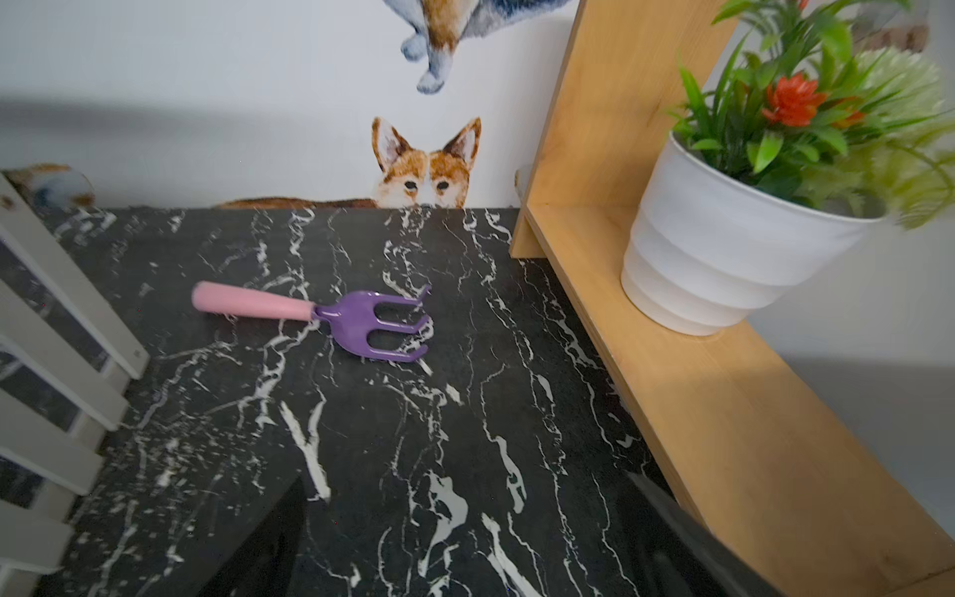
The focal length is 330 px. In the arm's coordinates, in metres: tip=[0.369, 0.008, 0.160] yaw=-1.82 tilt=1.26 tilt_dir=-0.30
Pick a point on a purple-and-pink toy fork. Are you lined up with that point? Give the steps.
Purple-and-pink toy fork: pixel (353, 318)
Going straight down, the gripper lands at: (424, 586)
Gap right in the image: about -0.084 m
Gap up in the image: about 0.182 m
Image right, in the arm's axes = (cos(yaw), sin(yaw)) = (cos(-1.82), sin(-1.82)) = (-0.247, -0.969)
Image up, in the arm's axes = (-sin(yaw), cos(yaw)) = (0.969, -0.247)
Move = gap right * image right + gap up * image up = -0.084 * (-0.247, -0.969) + 0.182 * (0.969, -0.247) = (0.197, 0.036) m
New position = tip + move = (0.369, 0.008) + (0.197, 0.036) = (0.566, 0.044) m
Length of the move = sqrt(0.197^2 + 0.036^2) = 0.200 m
Lined up (within 0.02 m)? 0.200 >= 0.02, so no
